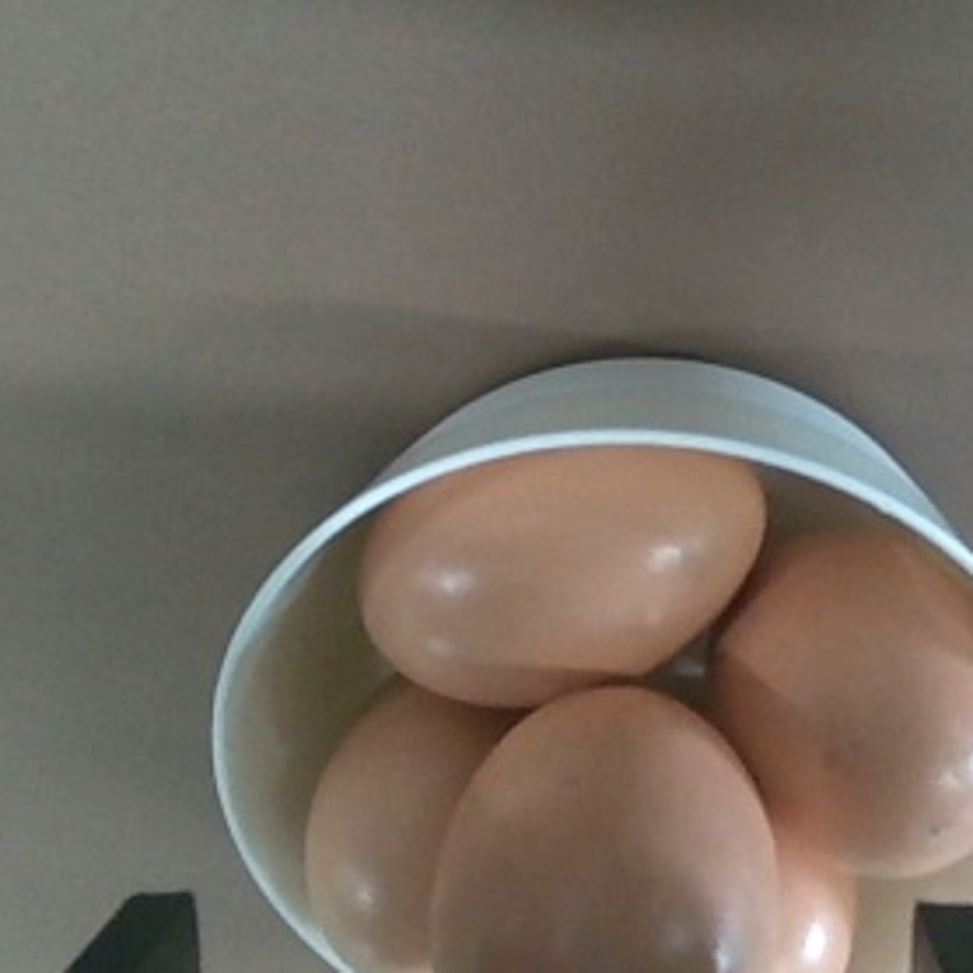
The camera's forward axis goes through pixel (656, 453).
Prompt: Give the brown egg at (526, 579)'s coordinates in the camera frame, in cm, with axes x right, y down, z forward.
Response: (-1.7, 1.6, 17.7)

